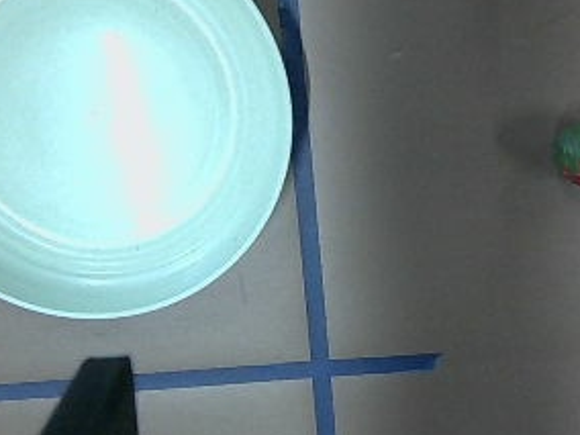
Estimate depth: the spot at (211, 397). Answer in metres.
Answer: Measured from the camera, the spot at (211, 397) is 0.521 m away.
Are the camera and the spot at (476, 184) separated by more than 0.2 m? True or false?
Answer: True.
Let me know the depth of the spot at (250, 360). Answer in metres.
Answer: The spot at (250, 360) is at a depth of 0.512 m.
Would you say the spot at (342, 360) sits under 1 m away from the camera? True or false?
Answer: True.
